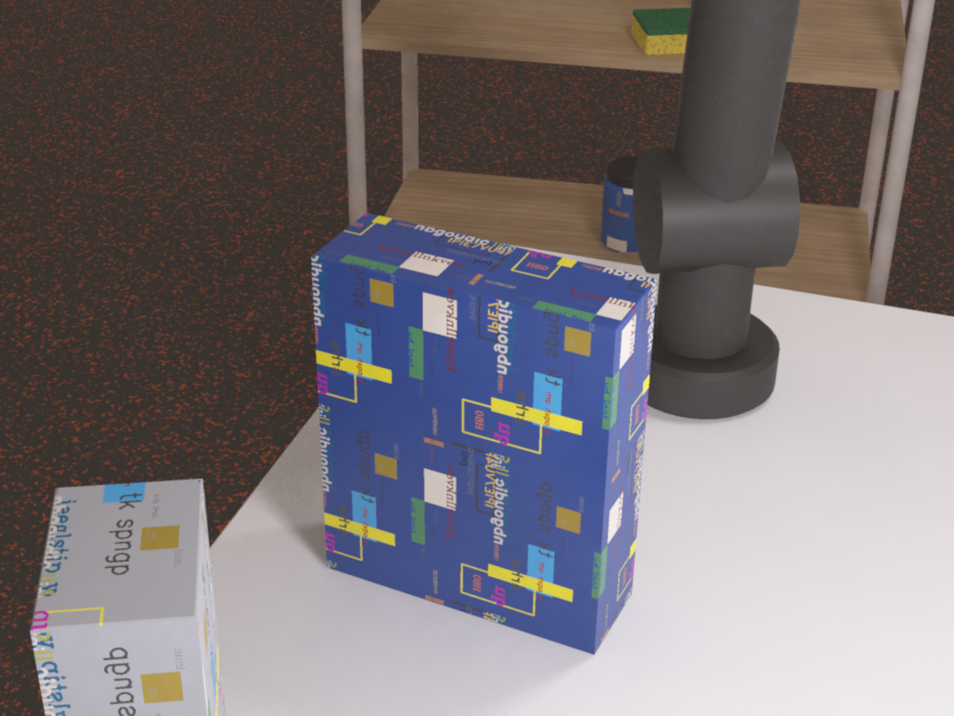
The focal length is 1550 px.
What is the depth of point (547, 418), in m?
0.754
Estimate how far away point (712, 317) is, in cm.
98.9
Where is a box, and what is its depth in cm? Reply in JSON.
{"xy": [482, 424], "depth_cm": 77.3}
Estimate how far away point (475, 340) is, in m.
0.751
